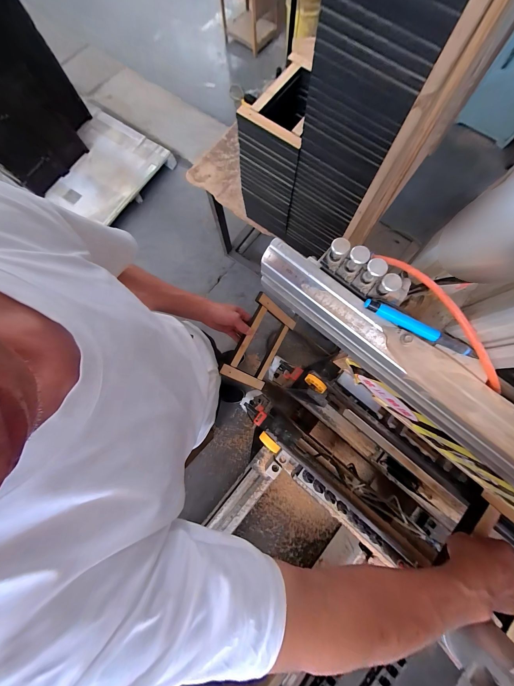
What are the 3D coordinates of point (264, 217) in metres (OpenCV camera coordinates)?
(0.025, -0.448, 0.841)

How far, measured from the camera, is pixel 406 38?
1.012 feet

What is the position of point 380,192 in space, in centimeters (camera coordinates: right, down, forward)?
(26.8, -32.7, 51.2)

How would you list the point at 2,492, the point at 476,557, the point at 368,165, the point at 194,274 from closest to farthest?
the point at 2,492 < the point at 476,557 < the point at 368,165 < the point at 194,274

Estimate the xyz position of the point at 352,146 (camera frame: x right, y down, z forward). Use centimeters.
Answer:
(18.7, -38.7, 46.4)

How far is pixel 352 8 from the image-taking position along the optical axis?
32.3 centimetres

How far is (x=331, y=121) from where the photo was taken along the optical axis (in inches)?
17.84

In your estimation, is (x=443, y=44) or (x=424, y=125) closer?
(x=443, y=44)

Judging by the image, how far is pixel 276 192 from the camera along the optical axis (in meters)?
0.709

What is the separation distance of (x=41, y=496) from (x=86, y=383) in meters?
0.073

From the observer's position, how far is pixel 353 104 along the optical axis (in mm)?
411

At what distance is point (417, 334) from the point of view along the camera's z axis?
246 mm

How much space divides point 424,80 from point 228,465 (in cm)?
160.2

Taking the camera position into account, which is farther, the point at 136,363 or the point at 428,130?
the point at 428,130

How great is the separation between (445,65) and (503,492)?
59.2cm

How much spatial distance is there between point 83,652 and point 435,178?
2377mm

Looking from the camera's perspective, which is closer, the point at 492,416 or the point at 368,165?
the point at 492,416

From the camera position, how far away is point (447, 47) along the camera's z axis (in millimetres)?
290

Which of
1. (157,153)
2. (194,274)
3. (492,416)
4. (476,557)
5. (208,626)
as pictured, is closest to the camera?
(208,626)

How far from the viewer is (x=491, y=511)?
16.48 inches

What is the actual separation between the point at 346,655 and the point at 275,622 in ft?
0.259

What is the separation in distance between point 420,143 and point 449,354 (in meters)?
0.395

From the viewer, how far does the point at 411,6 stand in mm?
288
